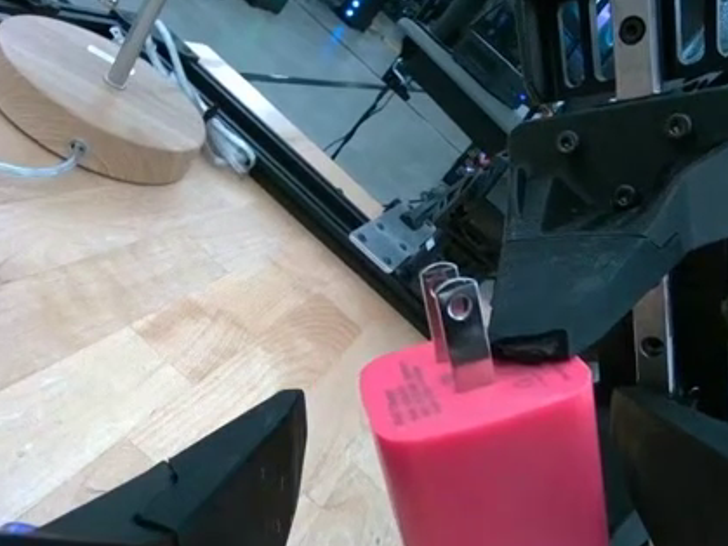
### Work out how far the gripper fingertips are from the pink-red plug block at (x=490, y=452).
[1] 29 mm [2] 14 mm
[1] 29 mm

